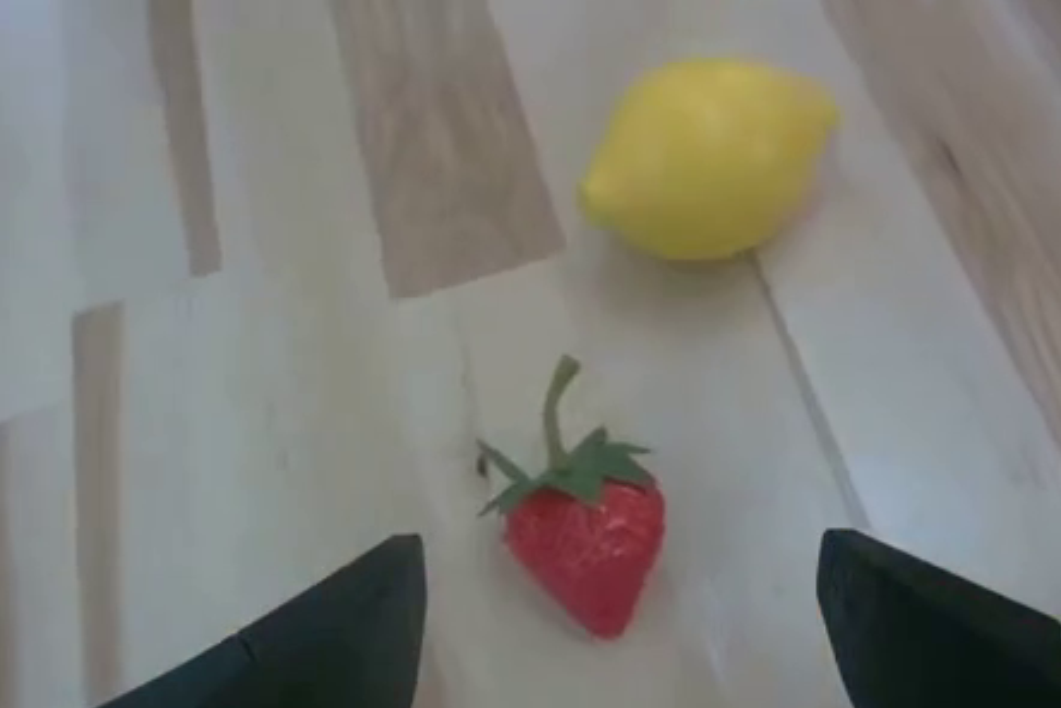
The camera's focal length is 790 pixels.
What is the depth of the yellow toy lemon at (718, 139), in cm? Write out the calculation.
Actual size ≈ 4.5 cm
Edge pixels: (660, 255), (756, 64)
Size in the image = √((756 - 660)² + (255 - 64)²) = 214 px
Distance = focal length × actual size / size in the image = 790 × 4.5 / 214 = 16.6 cm
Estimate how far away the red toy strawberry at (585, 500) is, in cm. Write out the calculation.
Actual size ≈ 3.1 cm
Edge pixels: (514, 555), (635, 463)
Size in the image = √((635 - 514)² + (555 - 463)²) = 152 px
Distance = focal length × actual size / size in the image = 790 × 3.1 / 152 = 16.1 cm
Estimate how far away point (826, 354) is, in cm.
18.0
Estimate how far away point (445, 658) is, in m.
0.168
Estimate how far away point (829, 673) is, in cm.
15.7
